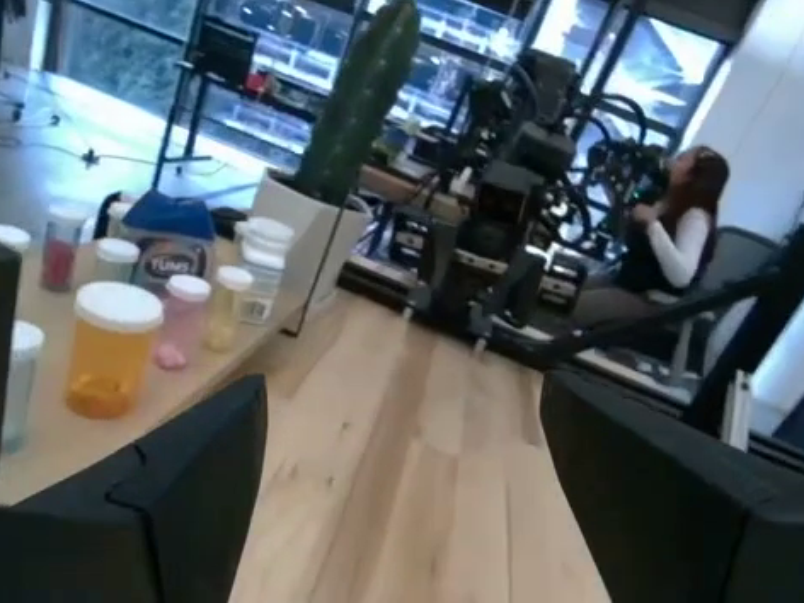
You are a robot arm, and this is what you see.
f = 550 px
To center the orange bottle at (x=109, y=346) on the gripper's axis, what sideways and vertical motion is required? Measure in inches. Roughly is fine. Left: 6 inches / down: 3 inches.
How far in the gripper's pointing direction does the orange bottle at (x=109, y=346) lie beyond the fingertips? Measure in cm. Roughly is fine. 17 centimeters.
